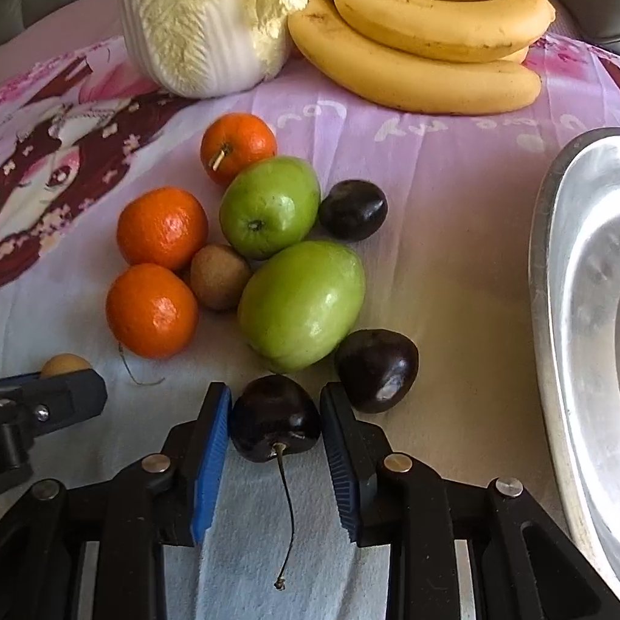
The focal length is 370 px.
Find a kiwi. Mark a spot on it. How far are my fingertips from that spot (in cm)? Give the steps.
Where the fingertips would meet: at (274, 398), depth ~ 12.9 cm
Kiwi: at (219, 273), depth ~ 13.9 cm
Ahead = object depth - fingertip depth = 13.9 - 12.9 = 1.0 cm
Right of the fingertips ~ -2.1 cm
Down from the fingertips ~ -4.4 cm
Distance = sqrt(ahead**2 + right**2 + down**2) = sqrt(1.0**2 + (-2.1)**2 + (-4.4)**2) = 5.0 cm
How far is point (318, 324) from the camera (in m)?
0.115
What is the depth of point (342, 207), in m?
0.144
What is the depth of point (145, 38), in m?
0.176
